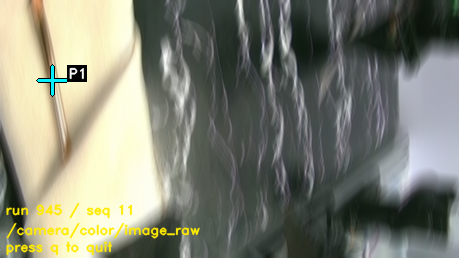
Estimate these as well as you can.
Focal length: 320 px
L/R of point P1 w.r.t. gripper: left
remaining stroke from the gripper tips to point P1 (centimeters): 8.0
